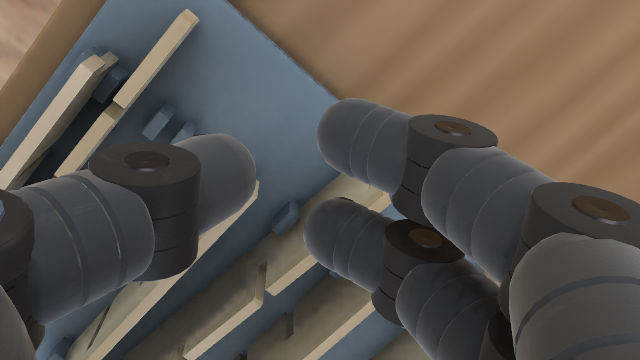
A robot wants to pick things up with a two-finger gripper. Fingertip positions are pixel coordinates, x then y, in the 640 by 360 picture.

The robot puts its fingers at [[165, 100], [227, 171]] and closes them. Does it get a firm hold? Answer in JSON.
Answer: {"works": false, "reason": "misses"}

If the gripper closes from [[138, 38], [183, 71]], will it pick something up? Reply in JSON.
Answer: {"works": true}

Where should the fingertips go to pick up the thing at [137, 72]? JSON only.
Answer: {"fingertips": [[139, 26], [192, 69]]}

